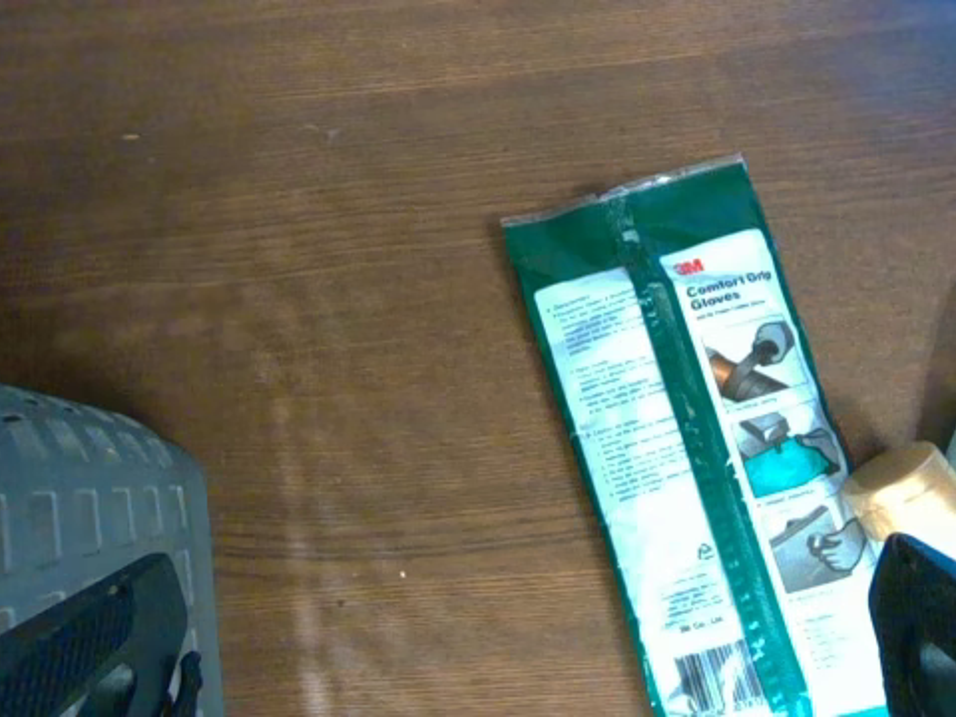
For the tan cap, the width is 4.6 cm.
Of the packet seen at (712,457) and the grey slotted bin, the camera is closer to the grey slotted bin.
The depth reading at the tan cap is 29.4 cm.
